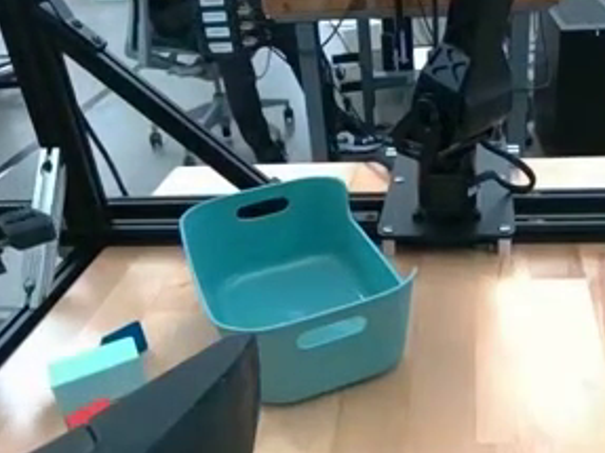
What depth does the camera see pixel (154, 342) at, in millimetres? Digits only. 573
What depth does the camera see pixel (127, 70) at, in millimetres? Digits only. 634
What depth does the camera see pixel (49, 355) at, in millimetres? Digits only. 578
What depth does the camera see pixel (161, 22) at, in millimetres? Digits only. 2044
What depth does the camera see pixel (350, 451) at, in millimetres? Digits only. 433
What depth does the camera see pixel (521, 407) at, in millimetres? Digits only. 442
